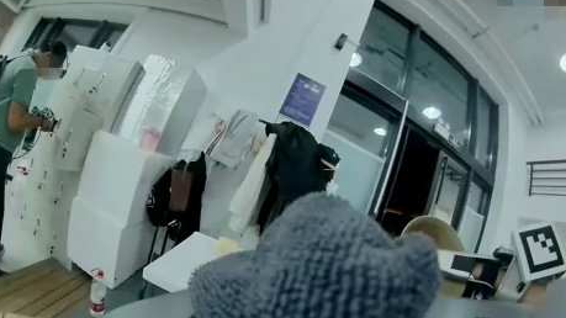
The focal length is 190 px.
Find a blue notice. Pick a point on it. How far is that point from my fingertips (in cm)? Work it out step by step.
Where the fingertips would meet: pixel (306, 262), depth ≈ 11.0 cm
Blue notice: pixel (302, 97), depth ≈ 157.6 cm
Forward = object depth - fingertip depth = 157.6 - 11.0 = 146.6 cm
Right of the fingertips ≈ 6.8 cm
Down from the fingertips ≈ -75.9 cm
Straight-line distance = sqrt(forward^2 + right^2 + down^2) = sqrt(146.6^2 + 6.8^2 + (-75.9)^2) = 165.2 cm
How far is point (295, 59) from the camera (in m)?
1.580
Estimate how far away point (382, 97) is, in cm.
201.1
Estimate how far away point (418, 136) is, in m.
2.180
